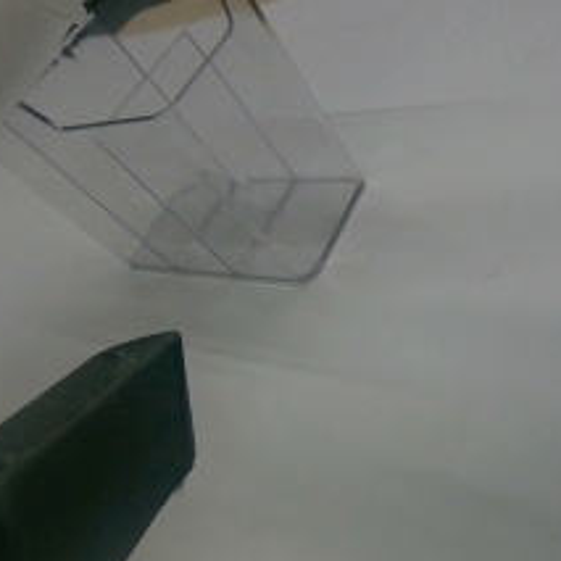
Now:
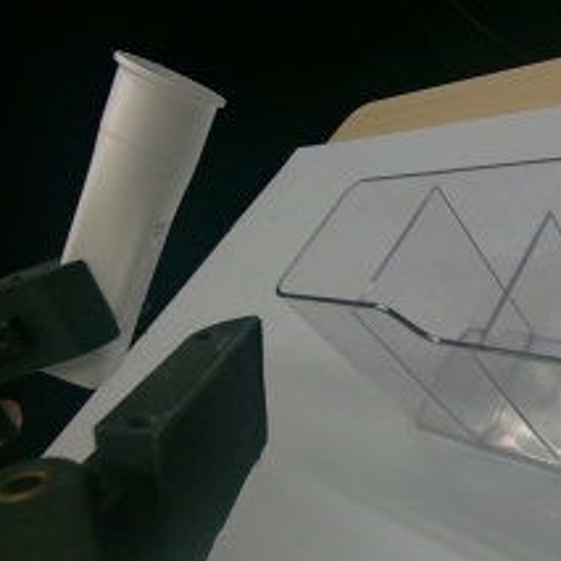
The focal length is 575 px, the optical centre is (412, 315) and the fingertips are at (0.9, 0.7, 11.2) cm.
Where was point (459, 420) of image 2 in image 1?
[162, 255]
